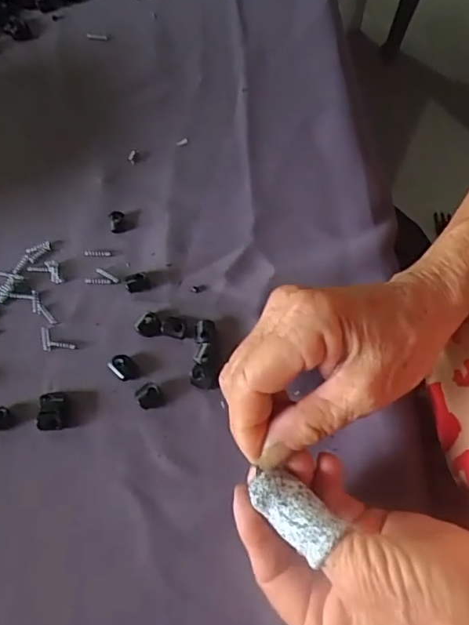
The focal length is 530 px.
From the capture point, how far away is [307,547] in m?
0.223

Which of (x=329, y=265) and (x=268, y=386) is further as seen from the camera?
(x=329, y=265)

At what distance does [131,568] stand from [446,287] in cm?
21.2

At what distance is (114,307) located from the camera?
33.2 centimetres

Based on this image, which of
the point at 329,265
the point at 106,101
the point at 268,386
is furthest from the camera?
the point at 106,101

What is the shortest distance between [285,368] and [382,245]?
163 mm

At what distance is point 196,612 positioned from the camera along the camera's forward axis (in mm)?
261

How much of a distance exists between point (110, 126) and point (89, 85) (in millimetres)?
47

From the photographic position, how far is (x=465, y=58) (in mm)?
1070

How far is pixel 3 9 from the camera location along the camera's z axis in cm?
43.5

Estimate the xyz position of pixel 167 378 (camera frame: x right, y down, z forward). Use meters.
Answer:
(-0.040, 0.039, 0.313)

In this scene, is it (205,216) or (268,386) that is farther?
(205,216)

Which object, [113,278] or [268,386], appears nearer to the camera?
[268,386]

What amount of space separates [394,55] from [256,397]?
104.9 cm

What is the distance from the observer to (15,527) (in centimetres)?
28.0

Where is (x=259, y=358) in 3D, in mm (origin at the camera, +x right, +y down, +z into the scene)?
(11, 20, 224)

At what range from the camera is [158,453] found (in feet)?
0.967

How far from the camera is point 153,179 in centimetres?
37.5

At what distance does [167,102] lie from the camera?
16.08 inches

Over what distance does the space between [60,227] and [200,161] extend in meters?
0.108

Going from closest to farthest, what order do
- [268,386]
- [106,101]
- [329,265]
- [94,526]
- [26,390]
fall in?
[268,386]
[94,526]
[26,390]
[329,265]
[106,101]

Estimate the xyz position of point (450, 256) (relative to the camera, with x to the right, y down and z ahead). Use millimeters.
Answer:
(106, -27, 260)

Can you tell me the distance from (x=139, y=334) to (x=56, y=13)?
0.977ft
